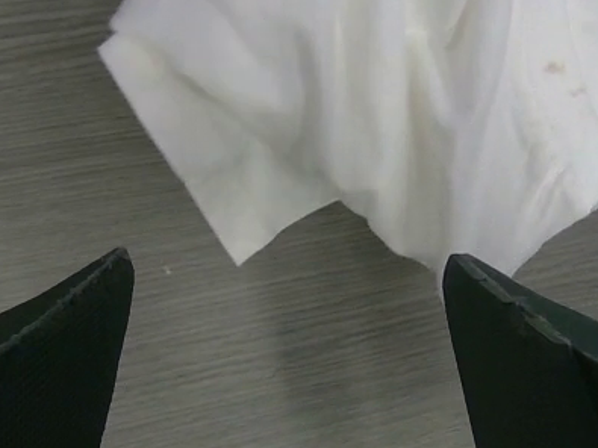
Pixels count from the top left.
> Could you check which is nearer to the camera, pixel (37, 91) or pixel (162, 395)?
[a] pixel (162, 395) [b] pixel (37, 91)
[b]
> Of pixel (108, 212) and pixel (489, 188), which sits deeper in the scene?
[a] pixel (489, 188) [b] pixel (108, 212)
[b]
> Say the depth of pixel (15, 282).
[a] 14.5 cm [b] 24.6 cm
[b]
